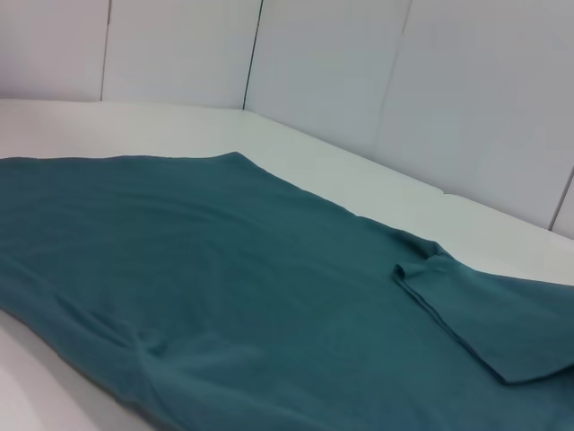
**which one closer to camera, the point at [48, 281] or the point at [266, 75]?**
The point at [48, 281].

**Next: depth of the point at [174, 61] minus depth of the point at [475, 391]. Report lengths in cm.**
75.4 centimetres.

**distance the point at [219, 294] and the point at [316, 84]
Report lengths in cm.**
82.7 centimetres.

**distance camera the point at [300, 348]
Report lengths in cm.**
41.6 centimetres.

**If you measured straight from the point at [475, 391] to the point at [48, 281] with a ruler, what would you get? Report lengths in cm.**
33.8 centimetres.

